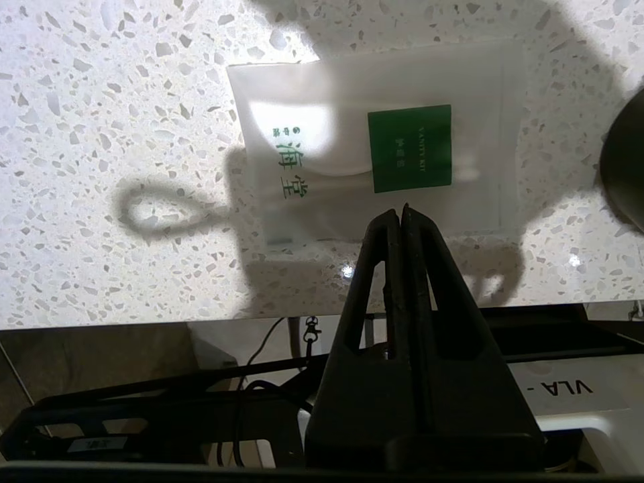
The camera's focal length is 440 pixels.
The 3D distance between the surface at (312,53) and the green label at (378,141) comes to four centimetres.
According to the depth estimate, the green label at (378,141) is fifteen centimetres from the camera.
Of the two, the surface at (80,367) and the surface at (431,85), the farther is the surface at (80,367).
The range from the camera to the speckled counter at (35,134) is sixteen centimetres.
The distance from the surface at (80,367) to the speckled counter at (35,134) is seventy-six centimetres.
